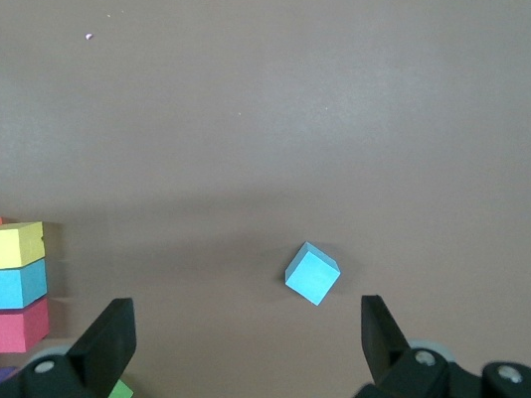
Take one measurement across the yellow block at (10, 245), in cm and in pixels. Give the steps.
True size ≈ 6.4 cm
Endpoints: (9, 224), (12, 267)
Apparent size = sqrt((12 - 9)^2 + (267 - 224)^2) = 43 px
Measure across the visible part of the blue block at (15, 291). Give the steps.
True size ≈ 6.0 cm
Endpoints: (11, 269), (19, 308)
Apparent size = sqrt((19 - 11)^2 + (308 - 269)^2) = 40 px
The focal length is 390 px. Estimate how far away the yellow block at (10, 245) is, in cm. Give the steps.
Depth = focal length * true size / apparent size = 390 * 6.4 / 43 = 58.0 cm
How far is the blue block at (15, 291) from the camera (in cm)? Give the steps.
Depth = focal length * true size / apparent size = 390 * 6.0 / 40 = 58.5 cm
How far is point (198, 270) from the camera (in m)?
0.63
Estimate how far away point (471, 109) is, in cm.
60.3
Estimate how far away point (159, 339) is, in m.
0.63
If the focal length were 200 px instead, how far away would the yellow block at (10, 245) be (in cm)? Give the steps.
Depth = focal length * true size / apparent size = 200 * 6.4 / 43 = 29.8 cm
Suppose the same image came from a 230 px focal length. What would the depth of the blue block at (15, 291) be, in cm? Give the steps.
Depth = focal length * true size / apparent size = 230 * 6.0 / 40 = 34.5 cm
